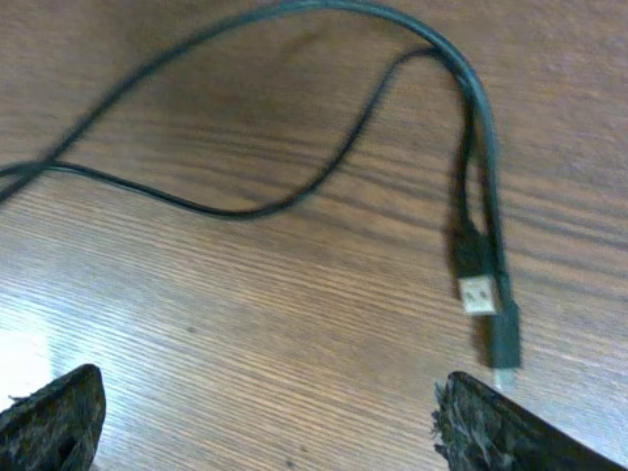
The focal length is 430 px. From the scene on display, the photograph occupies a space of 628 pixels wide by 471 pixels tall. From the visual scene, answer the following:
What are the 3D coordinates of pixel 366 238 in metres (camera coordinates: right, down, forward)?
(0.021, 0.001, 0.175)

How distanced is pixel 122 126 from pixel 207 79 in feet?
0.155

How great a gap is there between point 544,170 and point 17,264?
0.794 ft

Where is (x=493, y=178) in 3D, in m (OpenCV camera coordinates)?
(0.068, -0.022, 0.169)

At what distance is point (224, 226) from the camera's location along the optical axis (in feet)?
0.608

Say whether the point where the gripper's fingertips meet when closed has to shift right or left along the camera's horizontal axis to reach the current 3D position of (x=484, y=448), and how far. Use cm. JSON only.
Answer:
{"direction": "right", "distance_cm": 3.9}

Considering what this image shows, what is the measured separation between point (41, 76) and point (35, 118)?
0.022m

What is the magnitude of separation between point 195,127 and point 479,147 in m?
0.120

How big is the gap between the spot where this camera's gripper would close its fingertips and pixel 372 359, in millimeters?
87

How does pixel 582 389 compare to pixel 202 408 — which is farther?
pixel 202 408

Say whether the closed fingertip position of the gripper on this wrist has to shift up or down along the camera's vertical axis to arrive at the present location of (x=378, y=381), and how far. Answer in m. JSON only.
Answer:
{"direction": "down", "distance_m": 0.024}

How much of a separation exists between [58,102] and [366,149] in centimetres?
15.5

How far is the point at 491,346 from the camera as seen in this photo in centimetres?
16.5

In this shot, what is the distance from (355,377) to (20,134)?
0.202 meters

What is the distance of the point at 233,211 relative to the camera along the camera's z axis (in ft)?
0.606

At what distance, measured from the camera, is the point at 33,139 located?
20.2 cm

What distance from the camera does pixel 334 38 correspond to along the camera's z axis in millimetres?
180

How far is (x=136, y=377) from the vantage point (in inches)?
7.46

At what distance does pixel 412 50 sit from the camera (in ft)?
0.574

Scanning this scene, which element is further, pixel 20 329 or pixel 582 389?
pixel 20 329

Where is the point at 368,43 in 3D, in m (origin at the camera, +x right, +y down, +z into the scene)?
(0.022, -0.079, 0.178)

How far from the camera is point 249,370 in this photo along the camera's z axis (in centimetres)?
18.1

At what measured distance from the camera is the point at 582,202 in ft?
0.537

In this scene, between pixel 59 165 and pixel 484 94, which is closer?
pixel 484 94

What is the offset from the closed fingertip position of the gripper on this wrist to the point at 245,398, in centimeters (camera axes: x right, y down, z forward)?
(-2.1, 3.6, 8.7)
